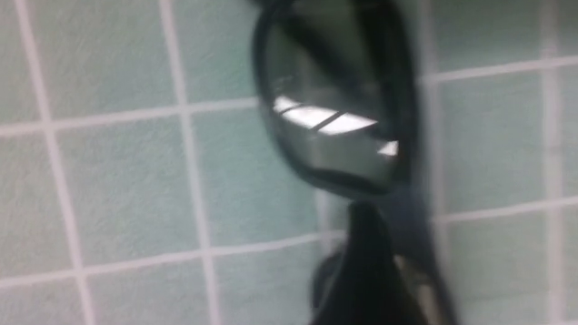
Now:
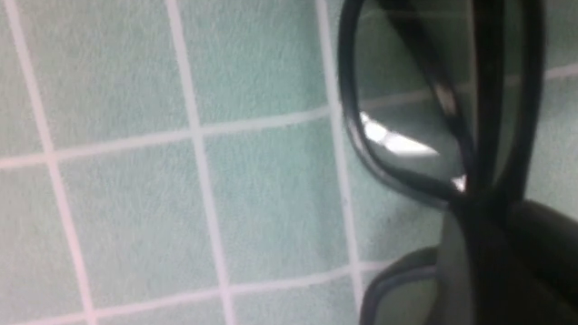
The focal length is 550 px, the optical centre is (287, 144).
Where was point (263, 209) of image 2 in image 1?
[240, 180]
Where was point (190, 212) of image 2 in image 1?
[175, 181]
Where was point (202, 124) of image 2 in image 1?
[189, 102]
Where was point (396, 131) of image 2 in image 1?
[358, 113]
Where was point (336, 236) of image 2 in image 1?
[304, 204]
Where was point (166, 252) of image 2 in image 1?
[153, 217]
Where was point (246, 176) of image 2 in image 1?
[226, 150]
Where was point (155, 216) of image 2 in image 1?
[144, 184]
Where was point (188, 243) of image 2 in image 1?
[173, 209]
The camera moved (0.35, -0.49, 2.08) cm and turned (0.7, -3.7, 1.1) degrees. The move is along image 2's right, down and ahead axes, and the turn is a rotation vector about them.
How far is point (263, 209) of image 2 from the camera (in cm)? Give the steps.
Same point in image 1: (240, 180)
Lens distortion: small
With the camera's turn undone = (240, 180) rotated by (-0.7, 3.7, -1.1) degrees = (276, 187)
Shift in y = 187 - 209 = -22 px
Pixels from centre = 187 - 144 = 43 px
Depth = (focal length * move down - pixels from centre * move ahead) / shift = (550 * (-0.49) - 43 * 2.08) / (-22) = (-269.5 - 89.44) / (-22) = -358.94 / (-22) = 16.3 cm
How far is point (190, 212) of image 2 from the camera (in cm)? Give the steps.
Same point in image 1: (175, 181)
Lens distortion: small
With the camera's turn undone = (175, 181) rotated by (-0.7, 3.7, -1.1) degrees = (212, 189)
Shift in y = 189 - 212 = -23 px
Pixels from centre = 189 - 144 = 45 px
Depth = (focal length * move down - pixels from centre * move ahead) / shift = (550 * (-0.49) - 45 * 2.08) / (-23) = (-269.5 - 93.6) / (-23) = -363.1 / (-23) = 15.8 cm
